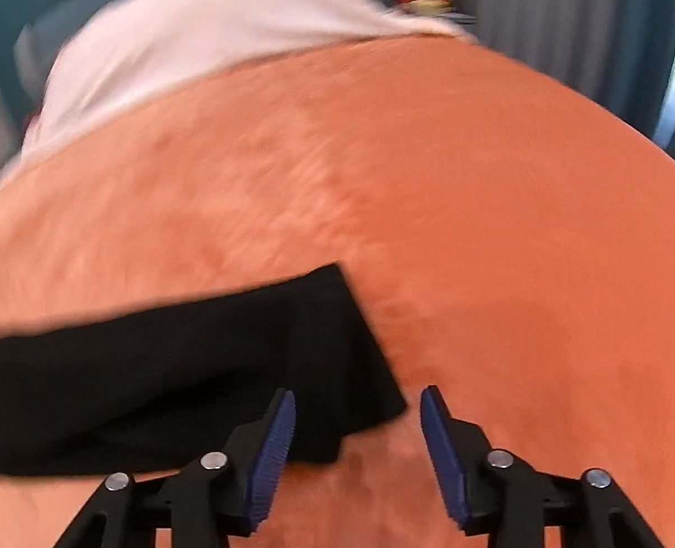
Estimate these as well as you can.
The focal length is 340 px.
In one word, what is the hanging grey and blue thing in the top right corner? Curtain
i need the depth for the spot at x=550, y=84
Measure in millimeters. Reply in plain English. Judging by eye, the spot at x=550, y=84 is 531 millimetres from the camera.
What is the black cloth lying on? An orange surface
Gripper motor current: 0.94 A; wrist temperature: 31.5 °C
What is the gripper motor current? The gripper motor current is 0.94 A.
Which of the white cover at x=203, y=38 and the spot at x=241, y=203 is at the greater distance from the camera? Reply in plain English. Between the white cover at x=203, y=38 and the spot at x=241, y=203, the one lying at greater depth is the white cover at x=203, y=38.
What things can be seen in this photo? Gripper fingers, black cloth, orange cover, pale pink cloth, curtains
